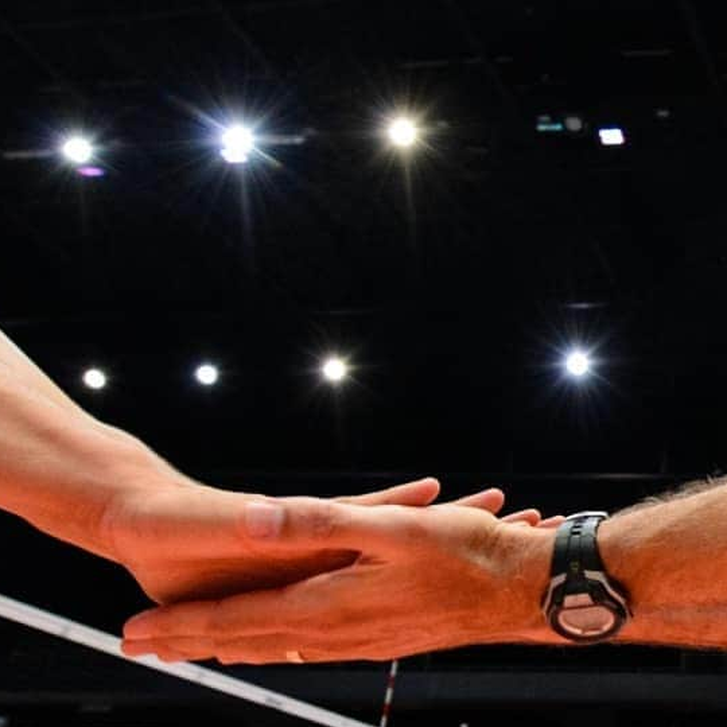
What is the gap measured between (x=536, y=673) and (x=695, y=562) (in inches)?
987

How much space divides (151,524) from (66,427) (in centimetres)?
11

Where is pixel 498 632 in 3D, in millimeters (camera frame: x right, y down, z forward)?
(159, 315, 1633)

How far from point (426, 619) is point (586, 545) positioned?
0.22 meters

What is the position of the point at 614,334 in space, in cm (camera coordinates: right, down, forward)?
(341, -40, 1872)

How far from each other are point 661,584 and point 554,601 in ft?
0.42

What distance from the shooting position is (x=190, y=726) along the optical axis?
27753mm

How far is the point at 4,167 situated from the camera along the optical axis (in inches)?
616

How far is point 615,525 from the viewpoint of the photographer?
1645 mm

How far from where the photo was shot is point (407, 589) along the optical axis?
1.49m

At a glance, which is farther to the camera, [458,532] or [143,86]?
[143,86]

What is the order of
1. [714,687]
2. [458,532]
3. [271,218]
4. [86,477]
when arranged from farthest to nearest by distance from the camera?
1. [714,687]
2. [271,218]
3. [458,532]
4. [86,477]

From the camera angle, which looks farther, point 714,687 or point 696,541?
point 714,687

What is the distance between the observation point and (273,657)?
1.45 metres

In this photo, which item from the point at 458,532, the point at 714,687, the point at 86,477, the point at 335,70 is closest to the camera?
the point at 86,477

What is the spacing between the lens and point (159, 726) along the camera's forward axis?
92.0 ft

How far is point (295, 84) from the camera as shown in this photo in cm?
1337

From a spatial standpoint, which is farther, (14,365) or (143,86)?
(143,86)

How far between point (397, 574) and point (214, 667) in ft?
76.6

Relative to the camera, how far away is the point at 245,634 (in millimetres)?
1320

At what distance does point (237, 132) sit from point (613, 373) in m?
8.03

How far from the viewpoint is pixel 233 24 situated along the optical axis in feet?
41.3

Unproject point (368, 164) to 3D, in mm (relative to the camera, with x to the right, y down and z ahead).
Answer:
(51, -2141, 14751)
